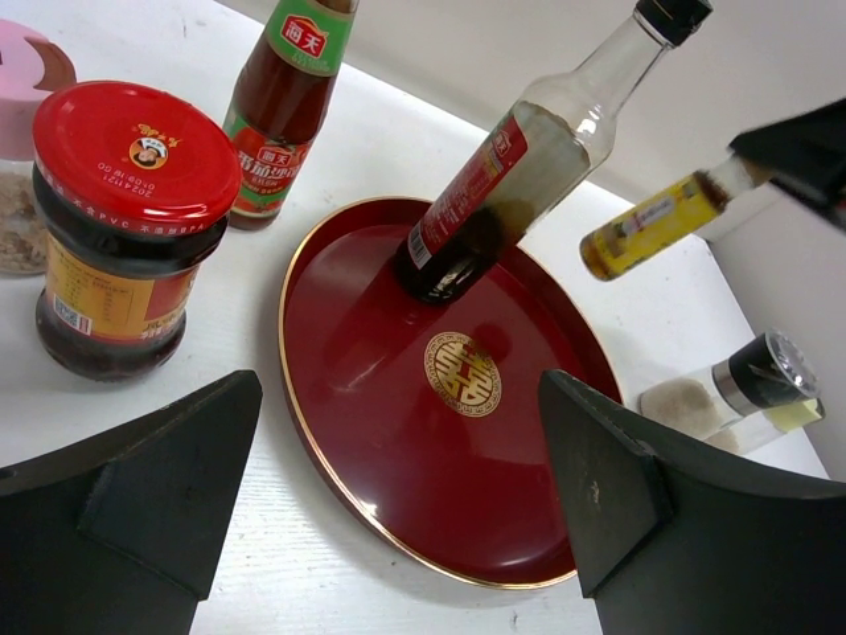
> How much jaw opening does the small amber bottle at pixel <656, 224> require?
1.3 inches
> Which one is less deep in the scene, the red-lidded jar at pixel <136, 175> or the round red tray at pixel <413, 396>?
the red-lidded jar
